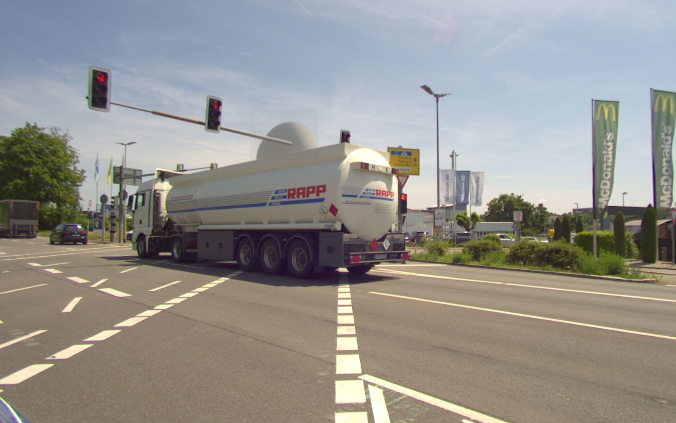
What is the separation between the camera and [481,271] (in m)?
16.2

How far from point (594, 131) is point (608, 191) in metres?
3.48

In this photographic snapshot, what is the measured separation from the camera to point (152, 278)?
1287cm

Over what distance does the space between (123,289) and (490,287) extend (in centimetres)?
937

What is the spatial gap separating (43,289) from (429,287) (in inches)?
378

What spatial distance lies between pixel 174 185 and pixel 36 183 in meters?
64.9

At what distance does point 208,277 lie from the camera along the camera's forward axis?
1307 centimetres

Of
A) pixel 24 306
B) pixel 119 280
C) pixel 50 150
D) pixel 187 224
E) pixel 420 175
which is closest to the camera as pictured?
pixel 24 306

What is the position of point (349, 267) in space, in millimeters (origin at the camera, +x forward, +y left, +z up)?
(9731, -267, -1273)

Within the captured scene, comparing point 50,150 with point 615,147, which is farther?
point 50,150

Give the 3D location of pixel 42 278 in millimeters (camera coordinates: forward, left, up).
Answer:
(12885, 8805, -1949)

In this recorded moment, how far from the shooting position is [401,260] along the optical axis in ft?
33.0

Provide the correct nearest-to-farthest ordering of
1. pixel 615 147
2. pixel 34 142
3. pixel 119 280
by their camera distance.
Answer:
1. pixel 119 280
2. pixel 615 147
3. pixel 34 142

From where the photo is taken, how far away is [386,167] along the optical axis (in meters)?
9.79

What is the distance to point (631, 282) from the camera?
11745mm

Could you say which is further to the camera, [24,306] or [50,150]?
[50,150]

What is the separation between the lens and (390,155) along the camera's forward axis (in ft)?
34.1

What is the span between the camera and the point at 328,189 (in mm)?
10425

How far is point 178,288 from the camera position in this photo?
1075 centimetres

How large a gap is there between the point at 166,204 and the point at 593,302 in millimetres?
16198

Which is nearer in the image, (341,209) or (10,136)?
(341,209)

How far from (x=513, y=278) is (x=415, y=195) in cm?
599

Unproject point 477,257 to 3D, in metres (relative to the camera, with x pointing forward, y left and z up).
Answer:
(17.59, -5.96, -1.89)
